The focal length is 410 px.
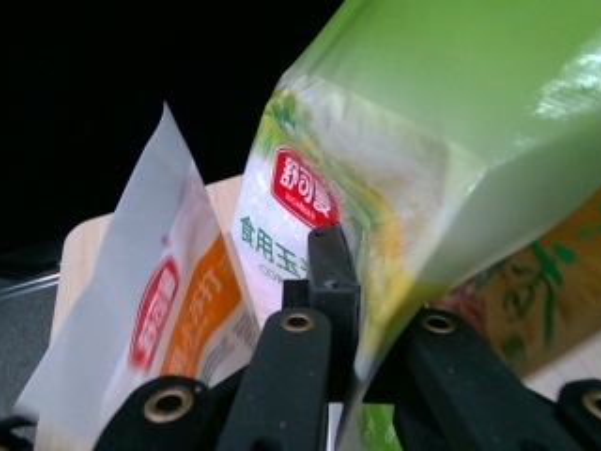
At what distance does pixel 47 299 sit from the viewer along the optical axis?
1207 millimetres

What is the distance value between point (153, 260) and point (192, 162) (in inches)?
2.77

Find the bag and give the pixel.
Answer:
(431, 141)

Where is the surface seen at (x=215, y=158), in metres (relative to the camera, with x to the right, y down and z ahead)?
(-0.202, -0.158, 0.965)

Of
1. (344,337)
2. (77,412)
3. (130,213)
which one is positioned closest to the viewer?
(344,337)

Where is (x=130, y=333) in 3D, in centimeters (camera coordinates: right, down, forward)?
(-5.8, 3.7, 14.0)

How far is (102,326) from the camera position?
129 millimetres

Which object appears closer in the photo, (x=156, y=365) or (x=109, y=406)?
(x=109, y=406)

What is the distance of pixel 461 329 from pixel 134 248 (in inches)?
4.74

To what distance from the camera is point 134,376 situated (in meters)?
0.14

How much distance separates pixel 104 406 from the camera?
0.411ft

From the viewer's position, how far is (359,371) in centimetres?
7.7

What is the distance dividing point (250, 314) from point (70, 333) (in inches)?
4.81

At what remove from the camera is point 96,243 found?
0.41 m

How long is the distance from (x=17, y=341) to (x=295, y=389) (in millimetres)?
1374

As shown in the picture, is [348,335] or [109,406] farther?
[109,406]

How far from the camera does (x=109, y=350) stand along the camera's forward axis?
0.13 metres

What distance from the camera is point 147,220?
0.16 meters
